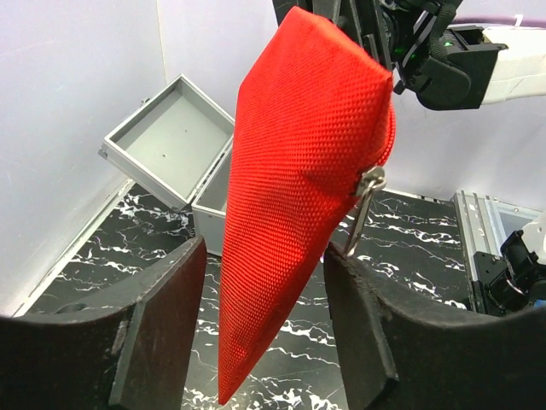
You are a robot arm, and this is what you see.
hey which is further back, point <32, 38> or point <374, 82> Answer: point <32, 38>
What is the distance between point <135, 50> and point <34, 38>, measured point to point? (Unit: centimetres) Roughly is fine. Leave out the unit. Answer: 23
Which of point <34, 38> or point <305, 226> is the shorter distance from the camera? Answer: point <305, 226>
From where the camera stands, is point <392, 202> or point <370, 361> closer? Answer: point <370, 361>
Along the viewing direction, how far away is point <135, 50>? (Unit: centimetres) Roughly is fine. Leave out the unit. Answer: 69
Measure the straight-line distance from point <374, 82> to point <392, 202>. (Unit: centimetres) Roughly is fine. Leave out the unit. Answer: 73
